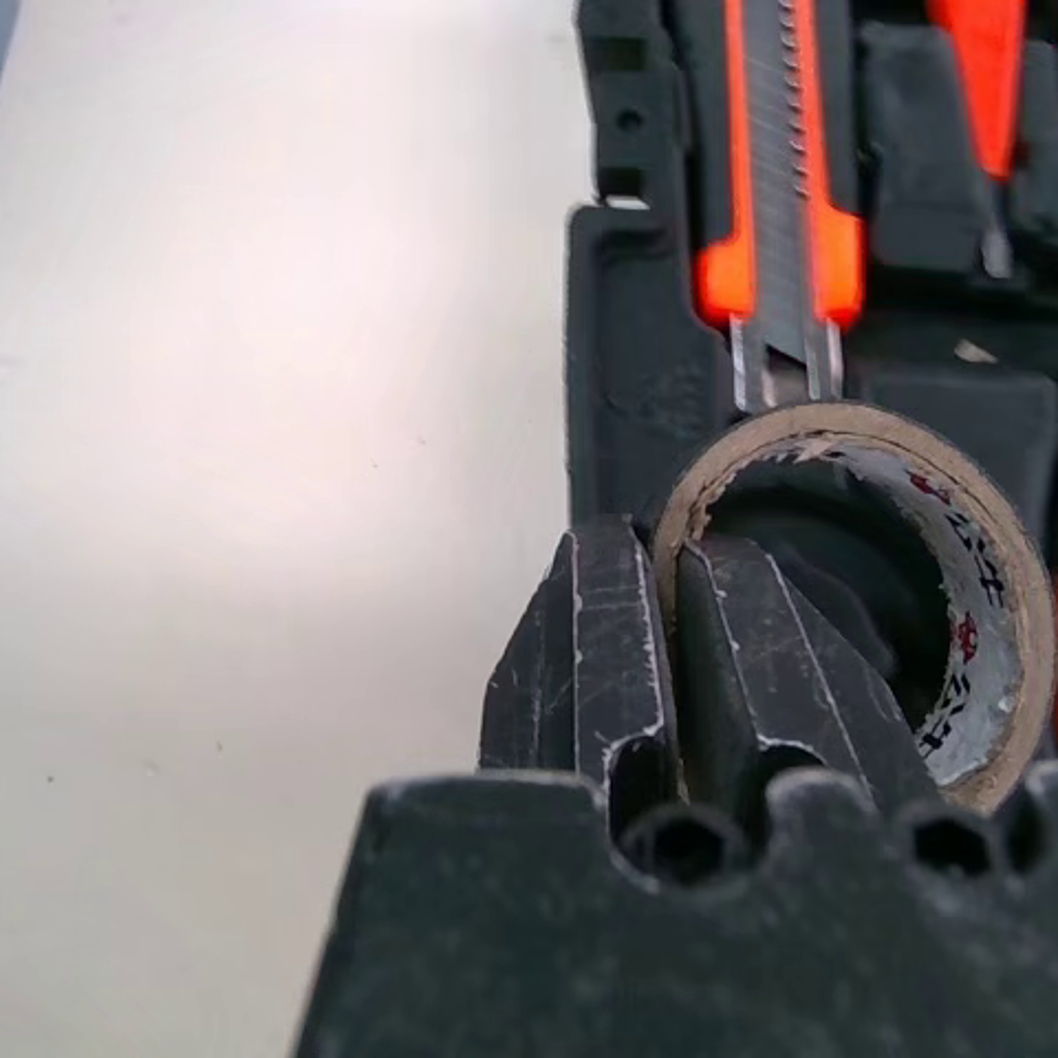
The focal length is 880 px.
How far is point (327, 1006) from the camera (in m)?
0.047
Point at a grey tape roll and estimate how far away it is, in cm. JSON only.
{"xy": [981, 732], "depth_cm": 11.4}
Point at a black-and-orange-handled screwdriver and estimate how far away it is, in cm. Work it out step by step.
Location: (770, 65)
Opposite edges: (694, 207), (857, 196)
Size in pixels = sqrt((857 - 694)**2 + (207 - 196)**2) = 163 px
Real size ~ 2.8 cm
Distance from the camera = focal length * real size / size in pixels = 880 * 2.8 / 163 = 15.1 cm
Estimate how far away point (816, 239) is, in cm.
14.8
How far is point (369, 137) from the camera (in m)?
0.176
